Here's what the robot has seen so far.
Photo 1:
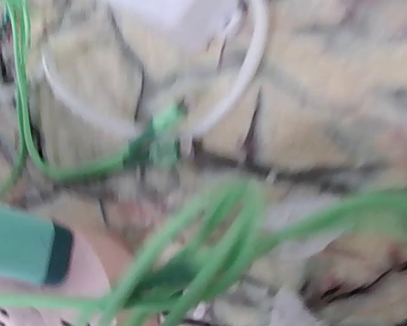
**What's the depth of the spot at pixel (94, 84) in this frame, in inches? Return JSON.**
{"answer_in": 9.4}

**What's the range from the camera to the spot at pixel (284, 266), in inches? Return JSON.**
{"answer_in": 6.3}

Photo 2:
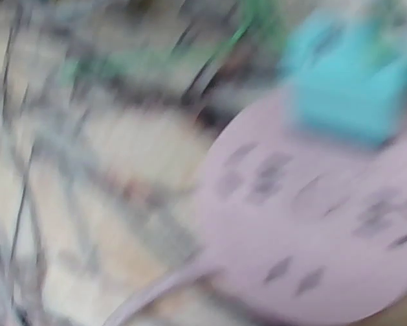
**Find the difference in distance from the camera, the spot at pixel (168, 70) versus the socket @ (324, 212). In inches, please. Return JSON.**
{"answer_in": 3.1}

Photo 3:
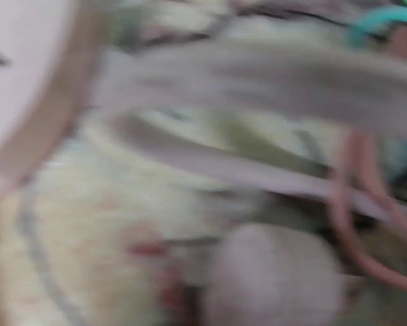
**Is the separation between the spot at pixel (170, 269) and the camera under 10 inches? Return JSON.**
{"answer": true}

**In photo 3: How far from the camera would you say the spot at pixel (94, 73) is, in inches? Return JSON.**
{"answer_in": 5.0}

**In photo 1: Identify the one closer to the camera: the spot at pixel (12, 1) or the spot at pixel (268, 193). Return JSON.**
{"answer": "spot at pixel (268, 193)"}

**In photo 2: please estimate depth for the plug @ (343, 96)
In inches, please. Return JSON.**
{"answer_in": 5.3}

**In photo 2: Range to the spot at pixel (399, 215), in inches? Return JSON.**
{"answer_in": 6.0}

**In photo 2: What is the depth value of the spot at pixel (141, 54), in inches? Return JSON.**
{"answer_in": 9.7}

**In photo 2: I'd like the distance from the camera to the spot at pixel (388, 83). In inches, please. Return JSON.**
{"answer_in": 5.0}

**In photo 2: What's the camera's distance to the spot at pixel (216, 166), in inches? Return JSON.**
{"answer_in": 7.0}

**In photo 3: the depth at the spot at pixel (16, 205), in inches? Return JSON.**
{"answer_in": 4.7}

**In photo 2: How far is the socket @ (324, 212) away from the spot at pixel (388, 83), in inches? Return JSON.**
{"answer_in": 2.2}

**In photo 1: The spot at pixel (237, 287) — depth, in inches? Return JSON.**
{"answer_in": 6.5}

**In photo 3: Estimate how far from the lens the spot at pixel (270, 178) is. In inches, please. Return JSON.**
{"answer_in": 4.6}

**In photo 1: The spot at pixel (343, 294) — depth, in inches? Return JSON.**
{"answer_in": 5.8}

